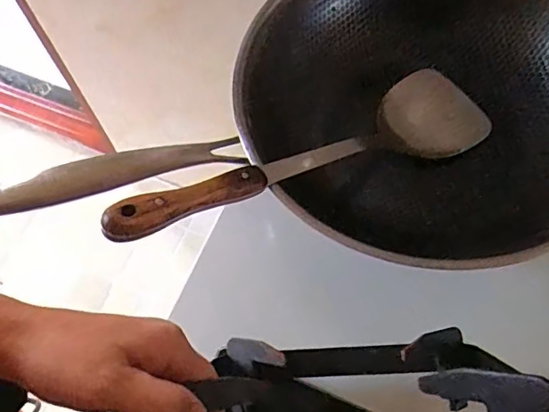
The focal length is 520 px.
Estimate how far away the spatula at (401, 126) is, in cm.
43.0
